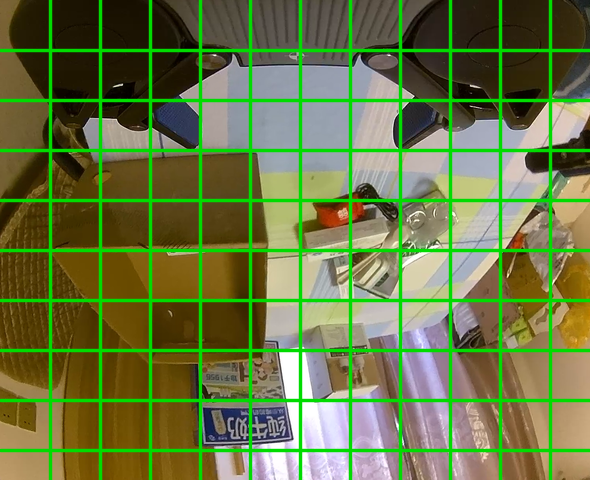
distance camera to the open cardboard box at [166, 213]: 247 mm
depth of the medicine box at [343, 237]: 406 mm
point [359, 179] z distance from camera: 374 mm
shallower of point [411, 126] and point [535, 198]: Point [411, 126]
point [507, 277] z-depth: 1111 mm
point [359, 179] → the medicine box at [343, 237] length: 82 mm
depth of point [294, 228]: 433 mm
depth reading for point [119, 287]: 372 mm
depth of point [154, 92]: 61 mm
